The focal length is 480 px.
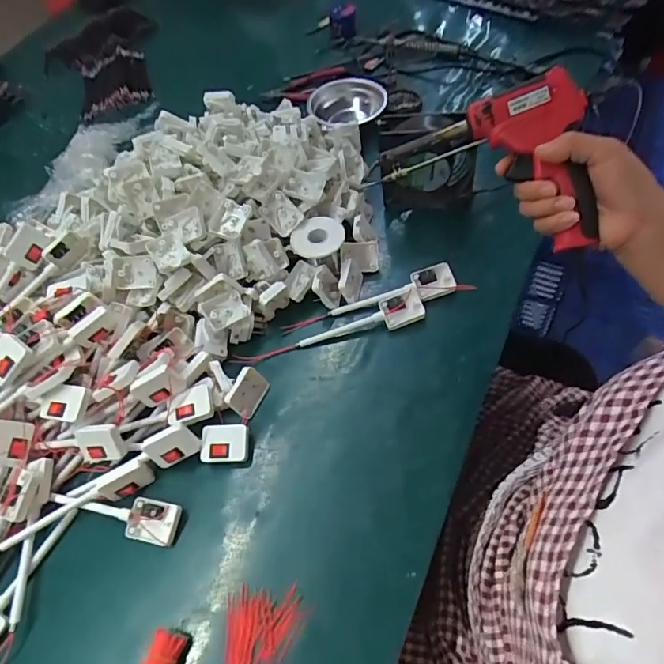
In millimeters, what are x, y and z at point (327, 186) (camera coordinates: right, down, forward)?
(-6, -186, 612)

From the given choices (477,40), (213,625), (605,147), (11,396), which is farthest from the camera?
(477,40)

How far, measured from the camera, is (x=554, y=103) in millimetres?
394

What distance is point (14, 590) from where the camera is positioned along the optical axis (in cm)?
44.9

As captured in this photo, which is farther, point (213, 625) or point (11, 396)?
point (11, 396)

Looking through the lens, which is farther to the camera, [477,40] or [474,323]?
[477,40]

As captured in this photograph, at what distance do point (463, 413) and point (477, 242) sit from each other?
245 millimetres

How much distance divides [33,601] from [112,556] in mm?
81

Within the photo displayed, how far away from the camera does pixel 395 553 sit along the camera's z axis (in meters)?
0.426

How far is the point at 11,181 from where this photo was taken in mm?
894

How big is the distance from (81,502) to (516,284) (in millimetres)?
519

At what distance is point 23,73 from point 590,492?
1196 millimetres

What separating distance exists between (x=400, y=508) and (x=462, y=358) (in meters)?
0.173

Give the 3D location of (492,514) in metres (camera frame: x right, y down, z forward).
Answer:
(0.160, 0.182, 0.477)

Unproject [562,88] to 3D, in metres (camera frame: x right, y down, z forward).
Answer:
(0.187, -0.198, 0.389)

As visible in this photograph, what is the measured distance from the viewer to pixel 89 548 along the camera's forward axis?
18.58 inches

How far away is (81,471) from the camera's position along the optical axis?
508 mm

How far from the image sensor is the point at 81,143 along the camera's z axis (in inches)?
28.46

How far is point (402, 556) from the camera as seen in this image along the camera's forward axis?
0.423 metres

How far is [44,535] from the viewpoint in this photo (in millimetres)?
478

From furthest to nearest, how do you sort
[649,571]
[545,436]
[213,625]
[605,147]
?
[545,436] → [213,625] → [605,147] → [649,571]

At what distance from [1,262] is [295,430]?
402 mm

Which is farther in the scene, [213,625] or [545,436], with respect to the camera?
[545,436]
